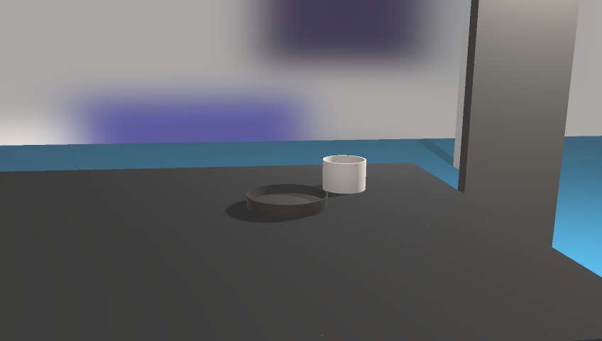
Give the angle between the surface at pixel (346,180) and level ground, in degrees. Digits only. 90
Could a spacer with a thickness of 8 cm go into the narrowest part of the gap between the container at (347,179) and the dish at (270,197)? No
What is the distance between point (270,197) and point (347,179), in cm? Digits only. 14
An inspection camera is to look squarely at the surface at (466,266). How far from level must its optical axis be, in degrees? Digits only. 90
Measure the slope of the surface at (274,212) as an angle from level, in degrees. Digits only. 84
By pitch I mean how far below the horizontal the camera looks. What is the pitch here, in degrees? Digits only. 13
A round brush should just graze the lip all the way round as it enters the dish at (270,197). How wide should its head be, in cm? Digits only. 13
